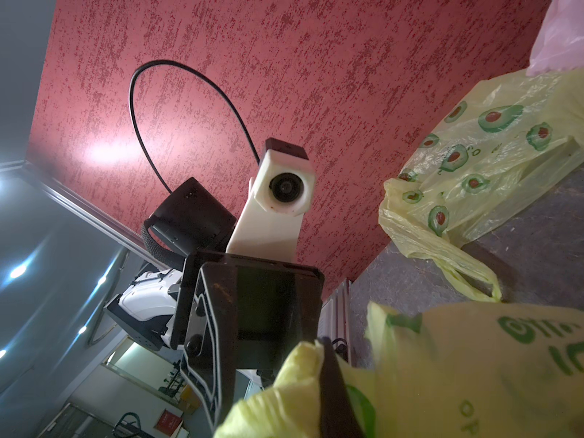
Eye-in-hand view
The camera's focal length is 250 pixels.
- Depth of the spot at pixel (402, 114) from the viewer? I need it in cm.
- 53.8 centimetres.
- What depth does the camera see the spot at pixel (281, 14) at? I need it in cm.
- 51.5 centimetres.
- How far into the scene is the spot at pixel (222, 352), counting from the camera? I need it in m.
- 0.114 metres.
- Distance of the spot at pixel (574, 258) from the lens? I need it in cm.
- 23.3 centimetres.
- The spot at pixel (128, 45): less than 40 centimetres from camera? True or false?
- False.
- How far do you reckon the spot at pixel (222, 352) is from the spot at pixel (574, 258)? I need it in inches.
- 13.6 inches.
